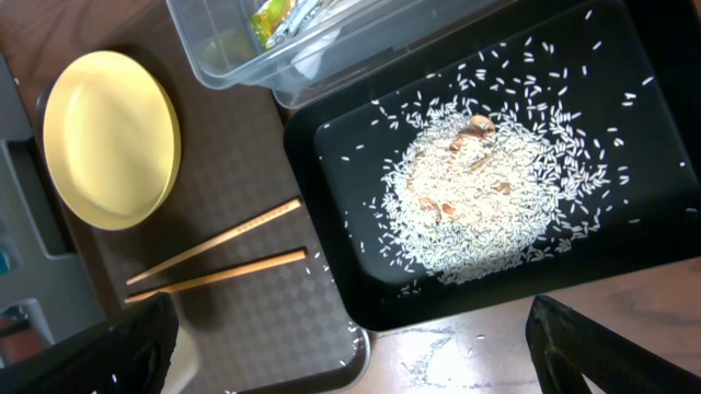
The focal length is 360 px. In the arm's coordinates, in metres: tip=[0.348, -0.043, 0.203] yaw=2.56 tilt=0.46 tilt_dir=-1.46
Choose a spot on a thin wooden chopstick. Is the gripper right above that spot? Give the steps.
Thin wooden chopstick: pixel (288, 207)
Spot straight below the gripper: (424, 218)
Gap right in the image ≈ -0.124 m
Gap up in the image ≈ 0.003 m
Image right, in the arm's axes = (cos(yaw), sin(yaw)) = (cos(2.56), sin(2.56)) = (-0.836, 0.549)
Image up, in the arm's axes = (-sin(yaw), cos(yaw)) = (-0.549, -0.836)
Move = gap right × image right + gap up × image up = -0.124 × (-0.836, 0.549) + 0.003 × (-0.549, -0.836) = (0.102, -0.071) m
New position = tip + move = (0.348, -0.043) + (0.102, -0.071) = (0.450, -0.114) m
Distance to move = √(0.102² + (-0.071)²) = 0.124 m
Lined up (within 0.02 m)? 0.124 ≥ 0.02, so no
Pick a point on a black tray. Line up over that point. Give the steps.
Black tray: pixel (648, 49)
Spot straight below the gripper: (424, 218)
Gap right in the image ≈ 0.145 m
Gap up in the image ≈ 0.122 m
Image right, in the arm's axes = (cos(yaw), sin(yaw)) = (cos(2.56), sin(2.56)) = (-0.836, 0.549)
Image up, in the arm's axes = (-sin(yaw), cos(yaw)) = (-0.549, -0.836)
Move = gap right × image right + gap up × image up = 0.145 × (-0.836, 0.549) + 0.122 × (-0.549, -0.836) = (-0.188, -0.022) m
New position = tip + move = (0.348, -0.043) + (-0.188, -0.022) = (0.160, -0.065) m
Distance to move = √((-0.188)² + (-0.022)²) = 0.189 m
Lined up before the move (within 0.02 m)? 0.189 ≥ 0.02, so no
